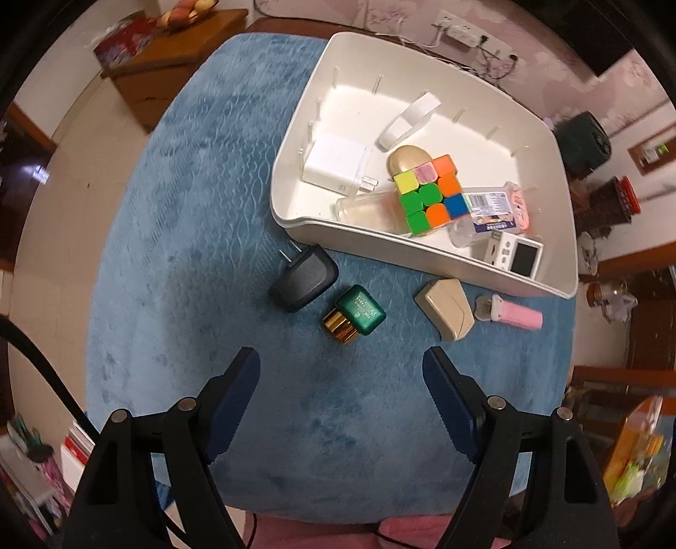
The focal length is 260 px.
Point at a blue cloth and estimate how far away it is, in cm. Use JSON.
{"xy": [341, 435], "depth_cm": 22.1}
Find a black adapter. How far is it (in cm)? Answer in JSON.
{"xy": [311, 273], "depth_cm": 21.3}
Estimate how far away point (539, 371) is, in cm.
26.5
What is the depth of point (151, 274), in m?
0.211
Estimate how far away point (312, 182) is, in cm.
23.9
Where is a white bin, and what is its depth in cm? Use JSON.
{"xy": [362, 82], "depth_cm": 25.9}
